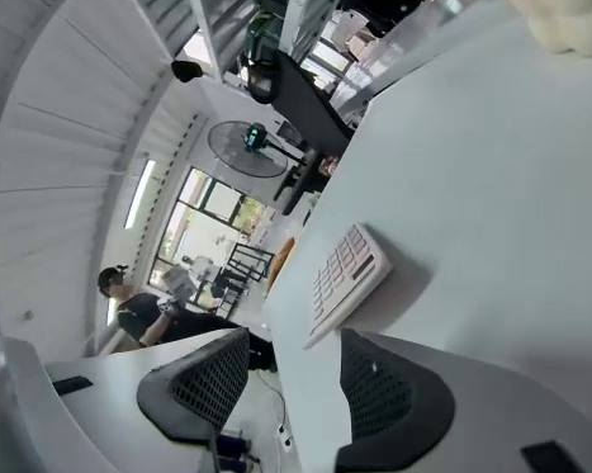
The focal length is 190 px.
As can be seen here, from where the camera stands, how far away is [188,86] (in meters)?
2.476

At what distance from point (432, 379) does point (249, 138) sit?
5.608 ft

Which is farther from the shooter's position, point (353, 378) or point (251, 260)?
point (251, 260)

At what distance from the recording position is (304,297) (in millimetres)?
305

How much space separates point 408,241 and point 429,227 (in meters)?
0.024

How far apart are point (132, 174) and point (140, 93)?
1.188 meters

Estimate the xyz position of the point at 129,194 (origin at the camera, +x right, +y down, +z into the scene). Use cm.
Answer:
(-270.5, -69.8, 249.4)

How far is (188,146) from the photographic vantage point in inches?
144.39

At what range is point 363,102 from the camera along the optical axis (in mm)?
700

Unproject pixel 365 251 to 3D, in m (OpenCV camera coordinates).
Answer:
(0.073, 0.016, 0.196)

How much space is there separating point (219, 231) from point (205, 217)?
47.1 cm

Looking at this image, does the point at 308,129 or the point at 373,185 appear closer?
the point at 373,185

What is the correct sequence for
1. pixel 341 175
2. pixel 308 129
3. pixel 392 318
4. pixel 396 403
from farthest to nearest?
1. pixel 308 129
2. pixel 341 175
3. pixel 392 318
4. pixel 396 403

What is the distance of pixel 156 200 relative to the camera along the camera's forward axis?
146.49 inches

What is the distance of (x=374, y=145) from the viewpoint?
1.056 feet

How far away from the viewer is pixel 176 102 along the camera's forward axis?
258.8 cm

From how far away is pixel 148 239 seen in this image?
12.429 feet

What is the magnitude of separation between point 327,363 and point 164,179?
4787mm

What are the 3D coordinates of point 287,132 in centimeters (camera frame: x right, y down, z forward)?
(-17.8, -223.3, 382.4)

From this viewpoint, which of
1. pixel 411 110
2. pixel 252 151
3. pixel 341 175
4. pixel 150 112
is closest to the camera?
pixel 411 110

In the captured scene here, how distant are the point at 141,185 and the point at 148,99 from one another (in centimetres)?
126.8

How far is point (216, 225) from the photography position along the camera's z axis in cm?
432.6

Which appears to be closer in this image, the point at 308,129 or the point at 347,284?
the point at 347,284
